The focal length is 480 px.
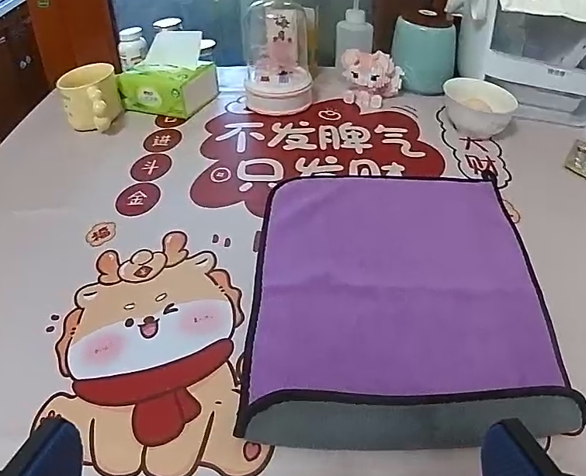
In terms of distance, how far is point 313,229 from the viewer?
1.700 feet

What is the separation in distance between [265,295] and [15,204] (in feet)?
1.267

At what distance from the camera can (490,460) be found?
0.104 meters

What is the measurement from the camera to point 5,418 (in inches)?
13.78

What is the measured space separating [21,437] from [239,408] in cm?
19.6

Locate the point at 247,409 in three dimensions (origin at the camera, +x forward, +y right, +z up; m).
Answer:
(0.340, -0.034, -0.128)

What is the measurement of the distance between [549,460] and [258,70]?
2.300 ft

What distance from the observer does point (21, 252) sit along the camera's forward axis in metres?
0.504

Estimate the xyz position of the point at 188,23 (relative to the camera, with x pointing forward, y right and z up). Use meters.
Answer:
(0.846, -0.197, 0.419)

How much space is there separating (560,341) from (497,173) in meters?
0.277

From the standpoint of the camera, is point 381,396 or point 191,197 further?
point 191,197

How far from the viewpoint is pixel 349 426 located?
343 mm

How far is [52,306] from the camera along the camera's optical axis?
0.445m

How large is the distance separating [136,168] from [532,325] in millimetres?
521

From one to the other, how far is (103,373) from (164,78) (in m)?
0.471

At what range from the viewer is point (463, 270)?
475mm

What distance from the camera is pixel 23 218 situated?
0.551 metres

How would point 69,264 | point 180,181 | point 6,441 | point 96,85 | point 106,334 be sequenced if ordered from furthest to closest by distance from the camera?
point 96,85 > point 180,181 > point 69,264 > point 106,334 > point 6,441

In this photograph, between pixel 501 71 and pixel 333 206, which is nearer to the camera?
pixel 333 206

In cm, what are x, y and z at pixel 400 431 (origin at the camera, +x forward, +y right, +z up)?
(34.2, 8.4, -14.8)

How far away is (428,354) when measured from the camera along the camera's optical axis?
0.401m

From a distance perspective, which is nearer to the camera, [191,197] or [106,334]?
[106,334]

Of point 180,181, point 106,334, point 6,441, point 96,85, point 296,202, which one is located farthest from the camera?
point 96,85
